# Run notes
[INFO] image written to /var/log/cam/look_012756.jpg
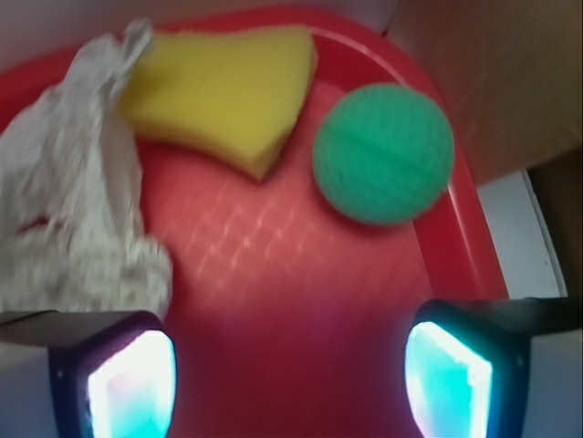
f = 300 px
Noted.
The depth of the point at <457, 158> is 10 cm.
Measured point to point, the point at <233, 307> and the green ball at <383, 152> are 7 cm apart.
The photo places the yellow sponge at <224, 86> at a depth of 10 cm.
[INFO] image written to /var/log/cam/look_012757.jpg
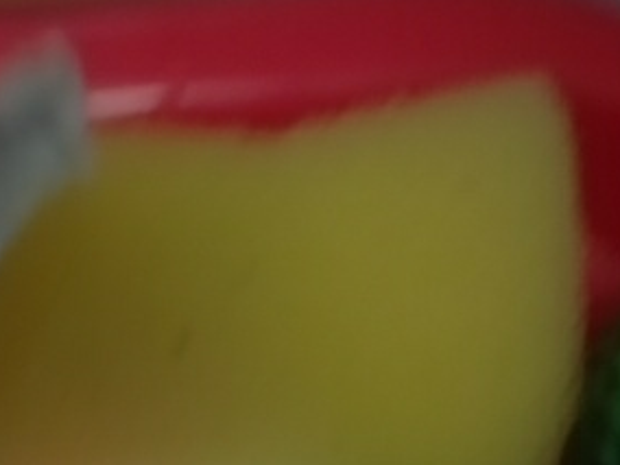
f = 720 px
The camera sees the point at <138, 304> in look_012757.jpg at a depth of 6 cm.
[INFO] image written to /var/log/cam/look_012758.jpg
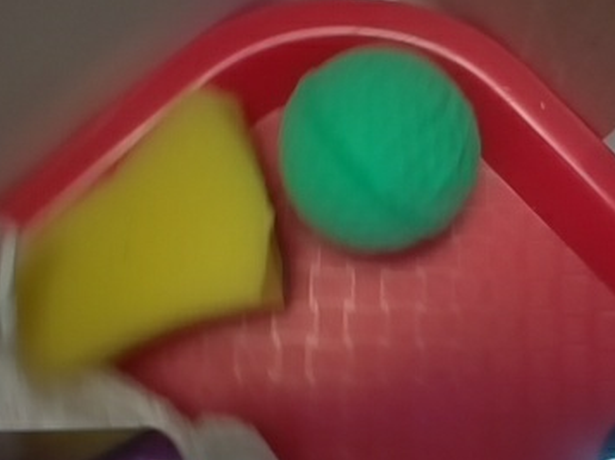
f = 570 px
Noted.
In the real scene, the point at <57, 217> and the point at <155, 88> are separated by 4 cm, point to point.
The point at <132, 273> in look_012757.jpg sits 6 cm from the camera.
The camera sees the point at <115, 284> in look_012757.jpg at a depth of 6 cm.
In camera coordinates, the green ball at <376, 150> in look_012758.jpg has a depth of 11 cm.
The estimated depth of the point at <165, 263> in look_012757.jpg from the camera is 6 cm.
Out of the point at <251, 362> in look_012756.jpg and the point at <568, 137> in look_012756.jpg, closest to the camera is the point at <568, 137> in look_012756.jpg.
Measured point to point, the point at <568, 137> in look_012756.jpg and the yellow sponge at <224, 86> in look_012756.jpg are 10 cm apart.
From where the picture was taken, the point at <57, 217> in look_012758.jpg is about 13 cm away.
